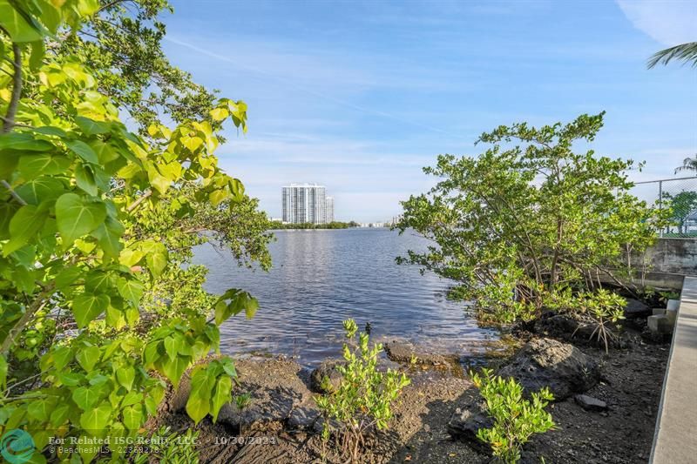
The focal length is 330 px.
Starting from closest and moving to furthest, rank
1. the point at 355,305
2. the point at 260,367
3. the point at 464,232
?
the point at 260,367 < the point at 464,232 < the point at 355,305

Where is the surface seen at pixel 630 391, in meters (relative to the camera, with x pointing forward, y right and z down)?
(7.01, 5.90, 3.34)

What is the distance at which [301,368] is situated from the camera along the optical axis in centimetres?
1010

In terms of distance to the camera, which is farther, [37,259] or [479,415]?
[479,415]

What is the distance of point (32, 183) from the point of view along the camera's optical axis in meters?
1.22

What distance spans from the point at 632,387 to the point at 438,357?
195 inches

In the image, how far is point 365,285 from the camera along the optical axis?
89.1 ft

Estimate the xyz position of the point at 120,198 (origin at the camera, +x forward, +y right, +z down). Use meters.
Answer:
(2.59, -1.76, -0.26)

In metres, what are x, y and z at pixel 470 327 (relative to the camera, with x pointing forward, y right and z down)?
(14.97, 5.43, 4.28)

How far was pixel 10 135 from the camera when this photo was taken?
3.51 ft

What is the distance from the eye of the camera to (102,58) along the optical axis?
20.2 ft

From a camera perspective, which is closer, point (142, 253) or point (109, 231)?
point (109, 231)

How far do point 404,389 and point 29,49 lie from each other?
27.8 feet

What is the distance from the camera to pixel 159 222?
7031 millimetres

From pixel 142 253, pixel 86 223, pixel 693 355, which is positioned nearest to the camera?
pixel 86 223

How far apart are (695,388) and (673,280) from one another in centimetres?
1206

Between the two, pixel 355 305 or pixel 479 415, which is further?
pixel 355 305

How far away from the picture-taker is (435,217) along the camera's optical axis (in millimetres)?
10711

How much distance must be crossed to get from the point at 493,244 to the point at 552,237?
5.56 ft

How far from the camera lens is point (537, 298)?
1081 cm

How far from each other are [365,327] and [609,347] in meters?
9.02

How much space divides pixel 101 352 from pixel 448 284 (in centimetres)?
2778

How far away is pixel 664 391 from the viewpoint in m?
3.97
